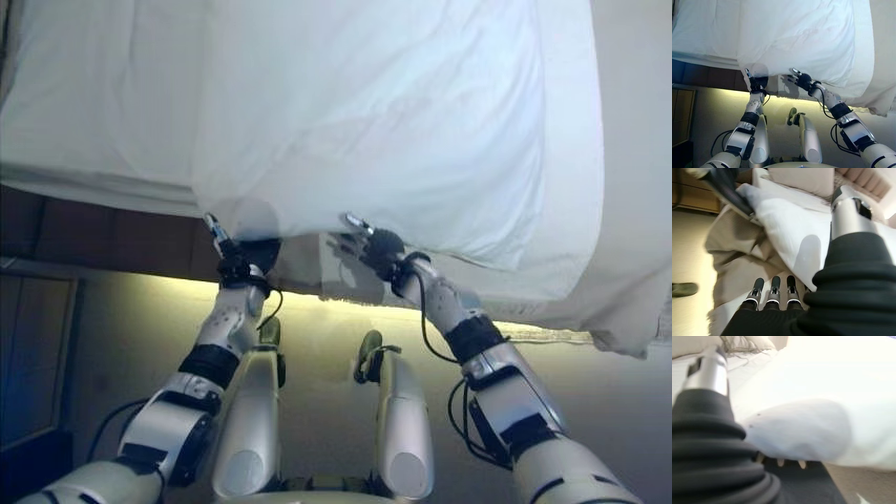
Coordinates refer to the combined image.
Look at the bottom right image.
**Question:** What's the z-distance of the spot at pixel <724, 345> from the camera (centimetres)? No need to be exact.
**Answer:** 76 cm from the camera.

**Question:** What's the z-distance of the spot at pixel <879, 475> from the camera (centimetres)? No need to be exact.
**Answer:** 20 cm from the camera.

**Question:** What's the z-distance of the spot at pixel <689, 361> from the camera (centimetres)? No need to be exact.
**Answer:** 50 cm from the camera.

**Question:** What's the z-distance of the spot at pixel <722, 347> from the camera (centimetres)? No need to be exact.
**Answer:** 75 cm from the camera.

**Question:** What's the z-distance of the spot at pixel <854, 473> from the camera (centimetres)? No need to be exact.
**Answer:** 20 cm from the camera.

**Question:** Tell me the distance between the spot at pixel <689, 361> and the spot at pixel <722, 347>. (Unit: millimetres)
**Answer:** About 351 mm.

